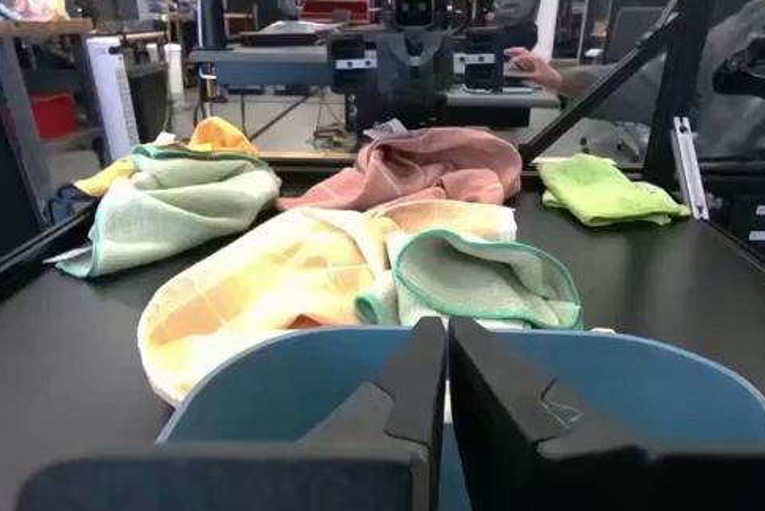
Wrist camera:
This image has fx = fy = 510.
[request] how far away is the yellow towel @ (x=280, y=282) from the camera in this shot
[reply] 35.5 cm
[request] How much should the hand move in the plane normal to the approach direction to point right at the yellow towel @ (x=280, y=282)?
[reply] left: 9.3 cm and down: 8.8 cm
